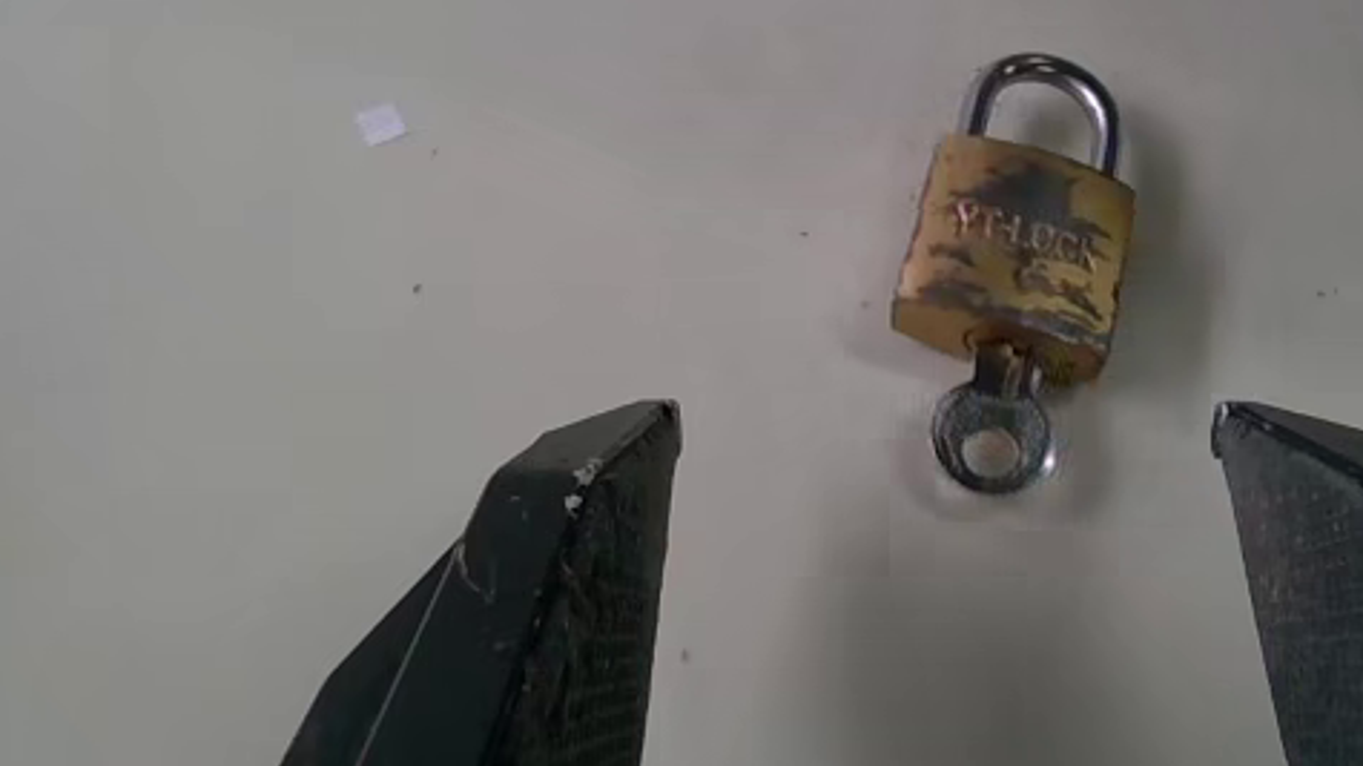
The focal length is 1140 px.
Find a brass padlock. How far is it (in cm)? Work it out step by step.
Pixel: (1011, 273)
Opposite edges: (910, 245), (1118, 300)
Apparent span = sqrt((1118 - 910)**2 + (300 - 245)**2) = 215 px
True span ~ 2.3 cm
Distance = focal length * true span / apparent span = 1140 * 2.3 / 215 = 12.2 cm
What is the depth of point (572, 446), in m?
0.091
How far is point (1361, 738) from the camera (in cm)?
7.5
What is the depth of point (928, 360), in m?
0.128
